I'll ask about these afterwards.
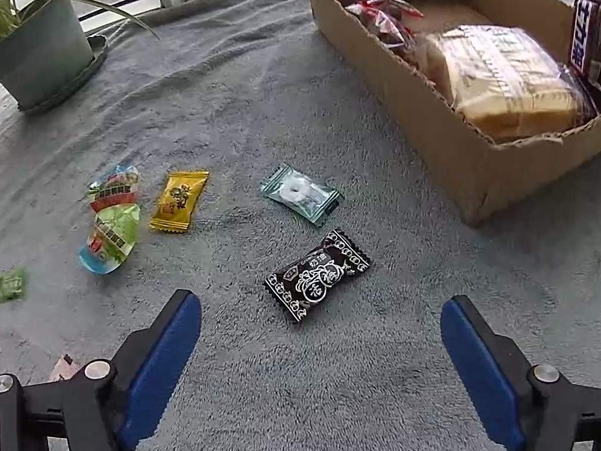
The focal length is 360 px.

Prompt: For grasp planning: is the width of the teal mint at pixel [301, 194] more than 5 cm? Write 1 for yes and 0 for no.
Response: 0

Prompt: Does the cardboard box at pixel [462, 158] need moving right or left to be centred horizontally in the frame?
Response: left

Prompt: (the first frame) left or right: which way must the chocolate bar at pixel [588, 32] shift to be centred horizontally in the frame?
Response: left

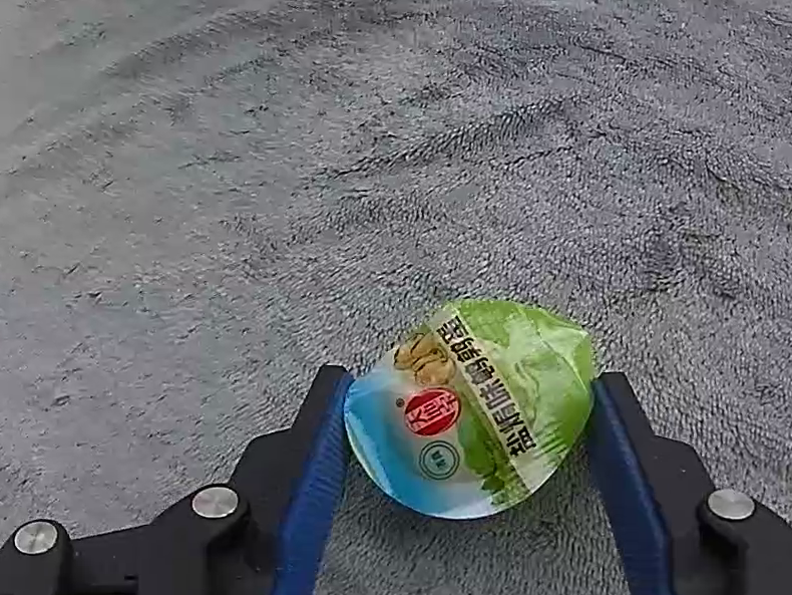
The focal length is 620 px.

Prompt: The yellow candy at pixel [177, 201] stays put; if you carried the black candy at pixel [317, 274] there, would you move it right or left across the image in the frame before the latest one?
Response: left

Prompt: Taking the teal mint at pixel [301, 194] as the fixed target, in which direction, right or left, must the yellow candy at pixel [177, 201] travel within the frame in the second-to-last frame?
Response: right

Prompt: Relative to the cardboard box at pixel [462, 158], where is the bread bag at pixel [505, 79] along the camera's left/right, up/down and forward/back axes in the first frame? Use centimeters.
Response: right: 3.9, then up: 4.9, then forward: 1.8

